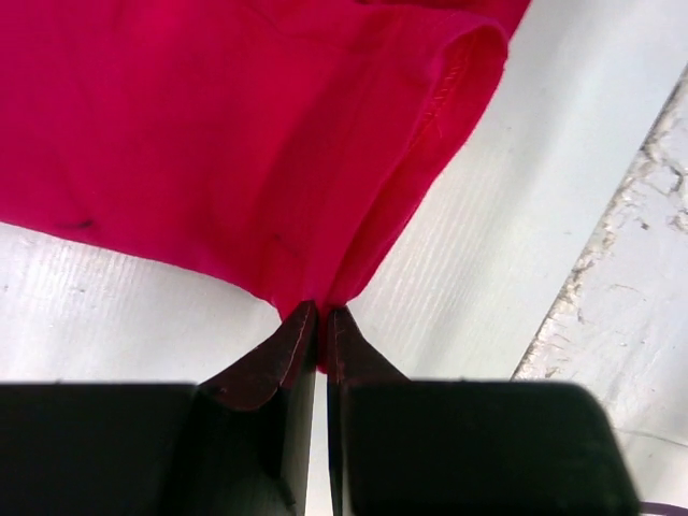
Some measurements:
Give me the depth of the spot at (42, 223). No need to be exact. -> ~6 in
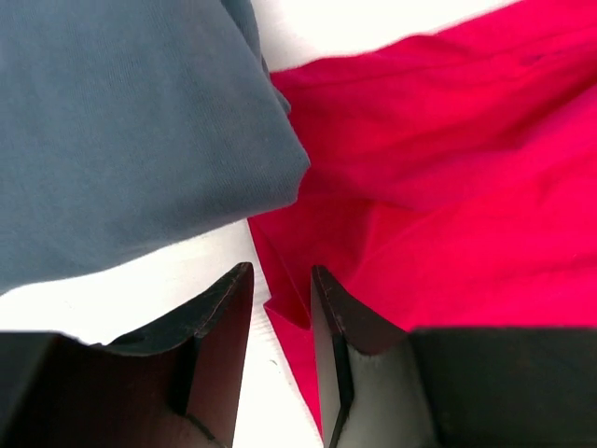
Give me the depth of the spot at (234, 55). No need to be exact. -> ~4 in
